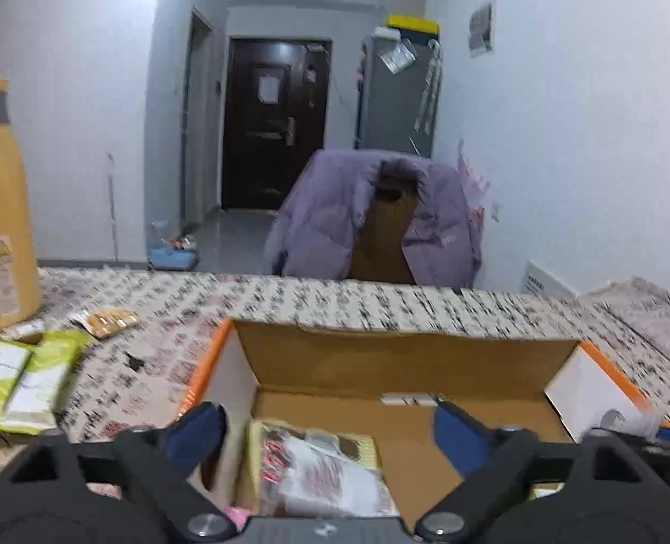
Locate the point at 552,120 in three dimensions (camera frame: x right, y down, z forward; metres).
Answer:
(0.841, -0.606, 1.329)

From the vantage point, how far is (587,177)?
1.137m

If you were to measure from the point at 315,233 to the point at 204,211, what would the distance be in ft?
10.927

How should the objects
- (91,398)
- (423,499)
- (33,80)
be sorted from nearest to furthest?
(423,499) → (91,398) → (33,80)

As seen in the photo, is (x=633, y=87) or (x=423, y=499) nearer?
(x=423, y=499)

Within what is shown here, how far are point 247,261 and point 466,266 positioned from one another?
2.076m

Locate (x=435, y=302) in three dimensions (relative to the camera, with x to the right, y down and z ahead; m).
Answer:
(0.146, 0.042, 0.574)

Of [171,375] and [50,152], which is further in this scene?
[50,152]

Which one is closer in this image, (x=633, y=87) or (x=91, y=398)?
(x=91, y=398)

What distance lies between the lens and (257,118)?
432.7 centimetres

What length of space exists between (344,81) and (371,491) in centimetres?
466.0

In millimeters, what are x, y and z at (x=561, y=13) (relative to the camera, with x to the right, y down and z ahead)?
(883, -1040, 1158)

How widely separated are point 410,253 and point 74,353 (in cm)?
94.0

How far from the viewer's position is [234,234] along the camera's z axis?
3.639 meters

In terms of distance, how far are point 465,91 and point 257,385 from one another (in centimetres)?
241.8

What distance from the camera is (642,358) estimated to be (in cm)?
44.6

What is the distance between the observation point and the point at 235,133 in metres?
4.352

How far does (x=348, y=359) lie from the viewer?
327 millimetres

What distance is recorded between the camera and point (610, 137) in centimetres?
100.0

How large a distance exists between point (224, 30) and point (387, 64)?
228.9 centimetres

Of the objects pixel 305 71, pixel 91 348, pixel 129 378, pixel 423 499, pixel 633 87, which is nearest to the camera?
pixel 423 499

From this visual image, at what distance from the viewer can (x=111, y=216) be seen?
7.948 ft

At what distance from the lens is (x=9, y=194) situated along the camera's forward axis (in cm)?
35.1
